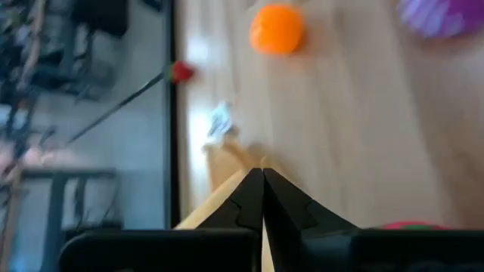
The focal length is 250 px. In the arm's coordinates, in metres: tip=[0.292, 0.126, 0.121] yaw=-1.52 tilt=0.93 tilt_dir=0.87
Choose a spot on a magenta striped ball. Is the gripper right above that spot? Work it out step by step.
Magenta striped ball: at (435, 18)
Going straight down, the gripper lands at: (370, 186)
Offset right in the picture ~ 0.065 m
Offset up in the picture ~ 0.109 m
Picture right, in the arm's axes = (cos(yaw), sin(yaw)) = (cos(-1.52), sin(-1.52)) = (0.051, -0.999)
Picture up, in the arm's axes = (-sin(yaw), cos(yaw)) = (0.999, 0.051)
Move = offset right * picture right + offset up * picture up = 0.065 * (0.051, -0.999) + 0.109 * (0.999, 0.051) = (0.112, -0.059) m
Target = tip + move = (0.292, 0.126) + (0.112, -0.059) = (0.404, 0.067) m
Length of the move = sqrt(0.112**2 + (-0.059)**2) = 0.127 m
Lined up (within 0.02 m)? 0.127 >= 0.02, so no
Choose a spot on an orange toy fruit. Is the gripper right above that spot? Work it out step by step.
Orange toy fruit: at (277, 23)
Going straight down, the gripper lands at: (370, 186)
Offset right in the picture ~ -0.053 m
Offset up in the picture ~ 0.161 m
Picture right, in the arm's axes = (cos(yaw), sin(yaw)) = (cos(-1.52), sin(-1.52)) = (0.051, -0.999)
Picture up, in the arm's axes = (-sin(yaw), cos(yaw)) = (0.999, 0.051)
Move = offset right * picture right + offset up * picture up = -0.053 * (0.051, -0.999) + 0.161 * (0.999, 0.051) = (0.158, 0.061) m
Target = tip + move = (0.292, 0.126) + (0.158, 0.061) = (0.450, 0.187) m
Length of the move = sqrt(0.158**2 + 0.061**2) = 0.169 m
Lined up (within 0.02 m)? 0.169 >= 0.02, so no
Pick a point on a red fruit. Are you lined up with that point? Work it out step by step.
Red fruit: at (182, 71)
Going straight down, the gripper lands at: (370, 186)
Offset right in the picture ~ -0.251 m
Offset up in the picture ~ 0.188 m
Picture right, in the arm's axes = (cos(yaw), sin(yaw)) = (cos(-1.52), sin(-1.52)) = (0.051, -0.999)
Picture up, in the arm's axes = (-sin(yaw), cos(yaw)) = (0.999, 0.051)
Move = offset right * picture right + offset up * picture up = -0.251 * (0.051, -0.999) + 0.188 * (0.999, 0.051) = (0.175, 0.260) m
Target = tip + move = (0.292, 0.126) + (0.175, 0.260) = (0.467, 0.386) m
Length of the move = sqrt(0.175**2 + 0.260**2) = 0.313 m
Lined up (within 0.02 m)? 0.313 >= 0.02, so no
